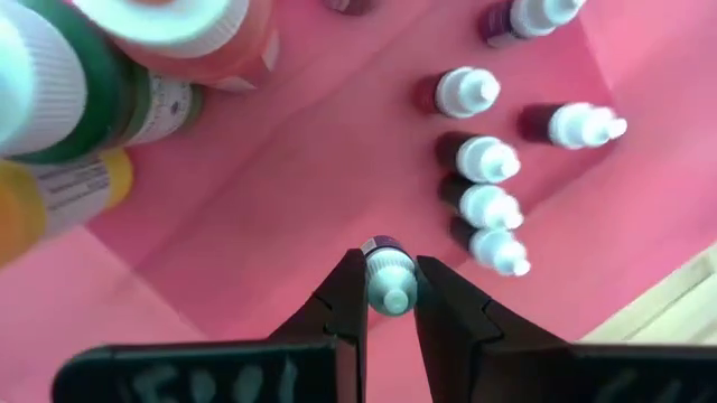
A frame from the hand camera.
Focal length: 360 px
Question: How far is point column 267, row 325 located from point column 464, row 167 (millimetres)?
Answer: 121 millimetres

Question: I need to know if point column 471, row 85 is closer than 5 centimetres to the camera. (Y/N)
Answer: N

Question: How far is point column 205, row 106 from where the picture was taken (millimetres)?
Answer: 149 millimetres

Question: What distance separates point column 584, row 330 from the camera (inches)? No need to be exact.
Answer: 9 inches

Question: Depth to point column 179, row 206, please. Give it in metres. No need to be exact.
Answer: 0.16 metres

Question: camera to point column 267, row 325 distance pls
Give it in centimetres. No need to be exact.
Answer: 18 centimetres

